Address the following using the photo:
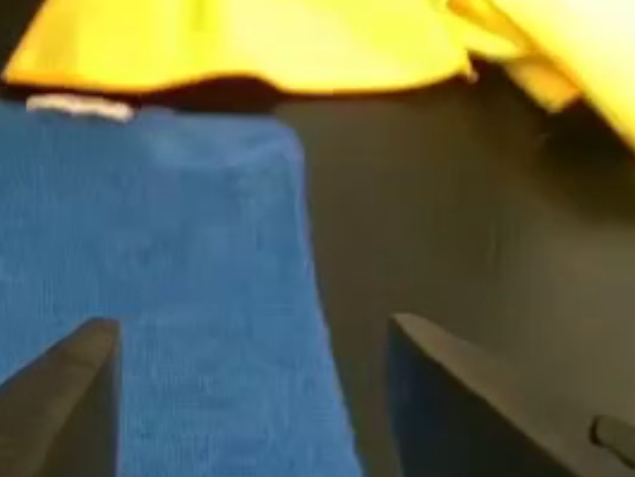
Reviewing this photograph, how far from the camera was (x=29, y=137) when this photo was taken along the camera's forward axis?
25.1 centimetres

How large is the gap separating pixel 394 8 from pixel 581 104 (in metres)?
0.09

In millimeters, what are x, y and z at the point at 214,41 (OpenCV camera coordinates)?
(-40, -75, 291)

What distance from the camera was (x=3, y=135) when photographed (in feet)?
0.81

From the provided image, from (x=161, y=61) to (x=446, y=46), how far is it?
0.403ft

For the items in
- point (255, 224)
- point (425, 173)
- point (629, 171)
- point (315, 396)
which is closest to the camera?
point (315, 396)

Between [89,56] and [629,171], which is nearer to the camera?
[89,56]

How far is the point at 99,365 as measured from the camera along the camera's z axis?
0.280ft

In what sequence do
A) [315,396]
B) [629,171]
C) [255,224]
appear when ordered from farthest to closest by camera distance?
[629,171] → [255,224] → [315,396]

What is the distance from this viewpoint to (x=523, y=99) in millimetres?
347

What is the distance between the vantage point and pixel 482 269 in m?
0.27

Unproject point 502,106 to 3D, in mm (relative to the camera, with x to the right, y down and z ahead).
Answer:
(75, -55, 339)

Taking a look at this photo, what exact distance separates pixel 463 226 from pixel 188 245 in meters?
0.10

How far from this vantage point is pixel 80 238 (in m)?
0.23

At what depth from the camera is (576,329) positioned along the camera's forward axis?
267 mm

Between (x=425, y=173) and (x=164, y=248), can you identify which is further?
(x=425, y=173)

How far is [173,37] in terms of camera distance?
0.29 meters

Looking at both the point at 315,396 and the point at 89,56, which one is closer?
the point at 315,396

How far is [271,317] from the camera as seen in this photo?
0.23m

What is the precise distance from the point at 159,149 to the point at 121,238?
4.3cm

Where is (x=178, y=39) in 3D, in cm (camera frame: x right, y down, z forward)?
(-5.3, -7.5, 28.8)

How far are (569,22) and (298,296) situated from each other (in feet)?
0.54

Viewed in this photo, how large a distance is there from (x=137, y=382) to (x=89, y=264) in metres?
0.04
